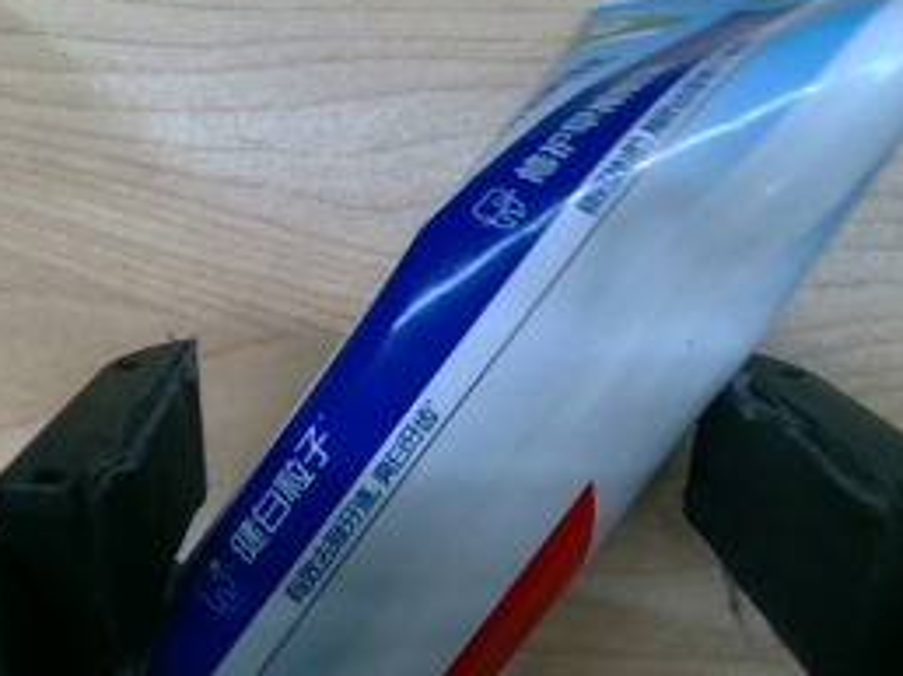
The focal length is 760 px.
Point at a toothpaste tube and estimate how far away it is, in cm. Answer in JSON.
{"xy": [593, 285], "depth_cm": 8.0}
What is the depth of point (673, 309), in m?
0.08
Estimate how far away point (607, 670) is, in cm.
11.0
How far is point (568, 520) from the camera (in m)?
0.08
